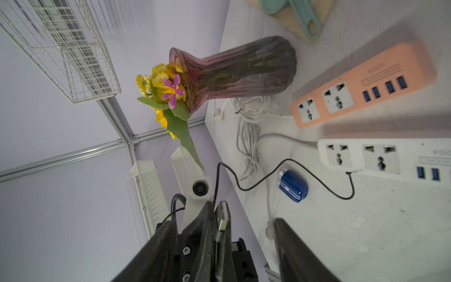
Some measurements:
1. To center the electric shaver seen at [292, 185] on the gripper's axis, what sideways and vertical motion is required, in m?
Move the gripper 0.156m right and 0.164m down.
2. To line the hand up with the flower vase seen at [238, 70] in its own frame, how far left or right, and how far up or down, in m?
The gripper should go 0.025m right and 0.063m up.
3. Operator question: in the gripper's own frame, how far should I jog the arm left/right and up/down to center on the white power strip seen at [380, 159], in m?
Go 0.201m right and 0.026m down.
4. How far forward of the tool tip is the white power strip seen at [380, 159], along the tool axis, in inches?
Roughly 4.3in.
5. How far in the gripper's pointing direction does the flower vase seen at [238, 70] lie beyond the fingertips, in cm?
About 22.5cm, forward only.
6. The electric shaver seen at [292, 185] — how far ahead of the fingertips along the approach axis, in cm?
Roughly 21.6cm.
